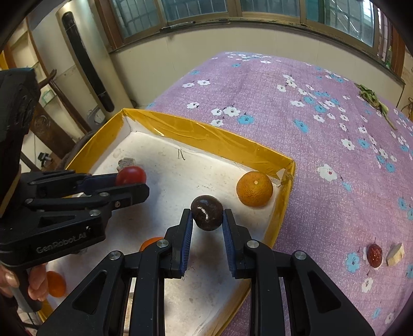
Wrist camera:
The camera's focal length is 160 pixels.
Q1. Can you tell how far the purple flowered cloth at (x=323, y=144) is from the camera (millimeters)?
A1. I'd estimate 167 millimeters.

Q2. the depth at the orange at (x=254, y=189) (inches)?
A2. Roughly 4.9 inches.

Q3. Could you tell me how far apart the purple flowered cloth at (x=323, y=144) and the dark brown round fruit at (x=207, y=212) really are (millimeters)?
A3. Roughly 178 millimeters in a straight line.

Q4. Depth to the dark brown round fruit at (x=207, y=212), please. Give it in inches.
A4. Approximately 4.3 inches.

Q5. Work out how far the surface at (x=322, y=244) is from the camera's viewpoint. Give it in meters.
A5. 0.107 meters from the camera.

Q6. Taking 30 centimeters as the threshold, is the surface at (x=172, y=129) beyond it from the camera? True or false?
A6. False

